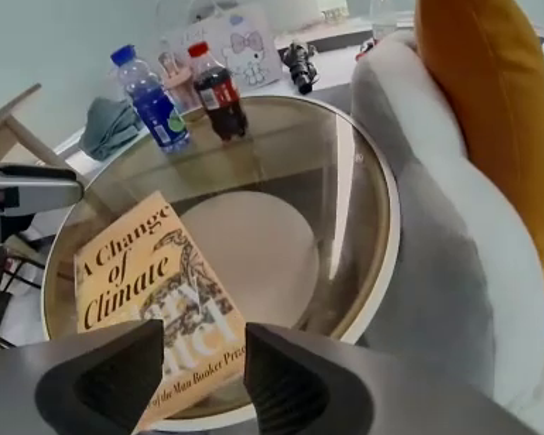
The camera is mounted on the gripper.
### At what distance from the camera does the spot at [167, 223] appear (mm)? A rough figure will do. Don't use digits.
Two hundred thirteen millimetres

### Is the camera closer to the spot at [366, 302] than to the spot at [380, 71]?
Yes

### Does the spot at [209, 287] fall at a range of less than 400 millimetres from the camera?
Yes

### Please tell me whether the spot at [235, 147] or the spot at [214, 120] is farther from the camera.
The spot at [235, 147]

